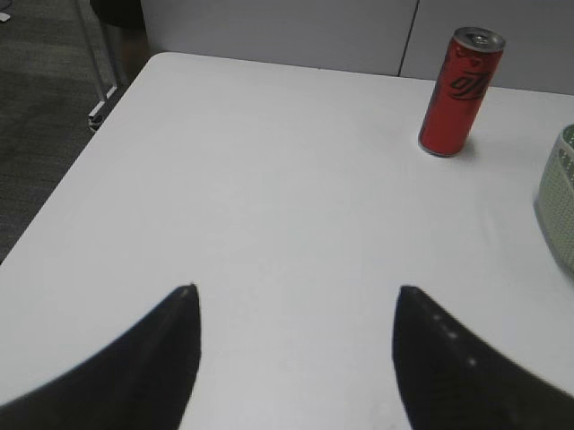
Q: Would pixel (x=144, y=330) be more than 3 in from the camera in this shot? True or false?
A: true
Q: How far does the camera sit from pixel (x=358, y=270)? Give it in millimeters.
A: 408 mm
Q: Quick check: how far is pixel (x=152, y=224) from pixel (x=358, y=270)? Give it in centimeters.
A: 20.8 cm
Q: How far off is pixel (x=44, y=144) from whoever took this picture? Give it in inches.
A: 63.6 in
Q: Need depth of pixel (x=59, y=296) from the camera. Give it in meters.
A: 0.381 m
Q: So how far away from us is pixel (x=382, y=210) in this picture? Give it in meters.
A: 0.460 m
